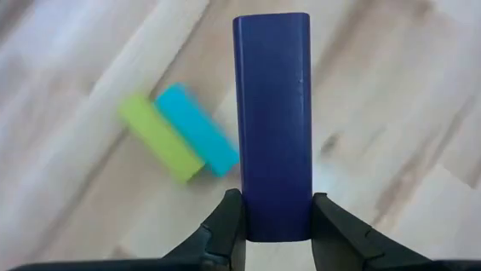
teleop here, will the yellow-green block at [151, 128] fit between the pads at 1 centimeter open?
no

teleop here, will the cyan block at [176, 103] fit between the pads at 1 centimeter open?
no

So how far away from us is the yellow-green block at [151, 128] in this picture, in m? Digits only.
0.204

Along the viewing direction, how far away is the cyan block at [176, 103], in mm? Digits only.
206

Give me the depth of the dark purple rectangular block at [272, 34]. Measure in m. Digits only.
0.083

